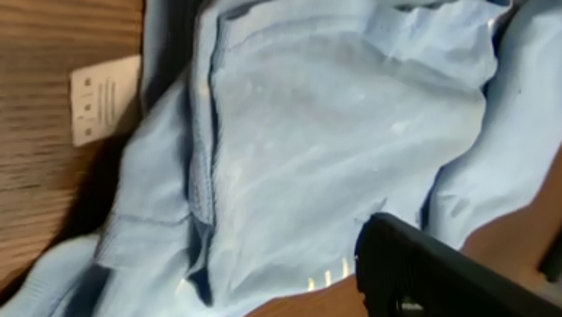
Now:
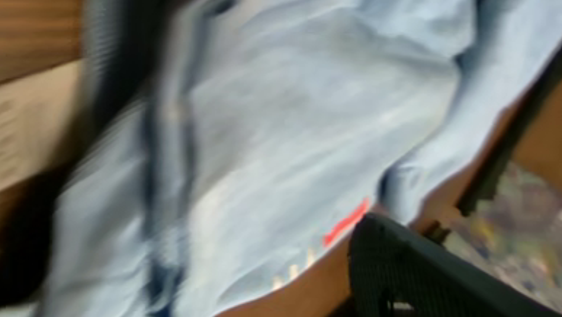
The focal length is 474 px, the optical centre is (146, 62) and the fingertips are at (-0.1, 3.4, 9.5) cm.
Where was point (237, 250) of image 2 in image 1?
[265, 231]
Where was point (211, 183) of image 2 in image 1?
[233, 153]
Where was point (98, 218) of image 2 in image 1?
[150, 172]
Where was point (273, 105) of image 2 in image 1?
[283, 97]
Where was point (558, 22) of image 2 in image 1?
out of view
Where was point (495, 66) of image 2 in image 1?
[519, 95]
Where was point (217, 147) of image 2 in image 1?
[236, 120]
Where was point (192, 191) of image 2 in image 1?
[217, 153]
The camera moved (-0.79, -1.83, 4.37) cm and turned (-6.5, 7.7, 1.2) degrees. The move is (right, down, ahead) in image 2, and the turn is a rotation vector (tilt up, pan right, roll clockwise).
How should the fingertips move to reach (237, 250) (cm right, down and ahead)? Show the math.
Match in image 1: (265, 231)
Lens distortion: small
With the camera's turn undone = (265, 231) rotated by (6.5, -7.7, -1.2) degrees = (199, 167)
Disparity in y = 167 - 250 = -83 px
Pixels from centre = 167 - 62 = 105 px
Depth = (focal length * move down - pixels from centre * move ahead) / disparity = (474 * (-1.83) - 105 * 4.37) / (-83) = (-867.42 - 458.85) / (-83) = -1326.27 / (-83) = 16.0 cm
Right of the camera = (x - centre x) * depth / focal length = (237 - 146) * 16.0 / 474 = 3.1 cm
Down from the camera = (y - centre y) * depth / focal length = (250 - 62) * 16.0 / 474 = 6.3 cm
Offset = (right, down, depth) - fingertips = (3.1, 6.3, 16.0) - (-0.1, 3.4, 9.5) = (3.2, 2.9, 6.5) cm
Between the fingers? no
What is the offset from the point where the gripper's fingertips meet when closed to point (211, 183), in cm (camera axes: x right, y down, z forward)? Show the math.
Match in image 1: (233, 153)
Lens distortion: small
With the camera's turn undone = (233, 153) rotated by (6.5, -7.7, -1.2) degrees = (169, 96)
Disparity in y = 96 - 183 = -87 px
Pixels from centre = 96 - 62 = 34 px
Depth = (focal length * move down - pixels from centre * move ahead) / disparity = (474 * (-1.83) - 34 * 4.37) / (-87) = (-867.42 - 148.58) / (-87) = -1016 / (-87) = 11.7 cm
Right of the camera = (x - centre x) * depth / focal length = (211 - 146) * 11.7 / 474 = 1.6 cm
Down from the camera = (y - centre y) * depth / focal length = (183 - 62) * 11.7 / 474 = 3.0 cm
Offset = (right, down, depth) - fingertips = (1.6, 3.0, 11.7) - (-0.1, 3.4, 9.5) = (1.7, -0.4, 2.2) cm
Between the fingers? no
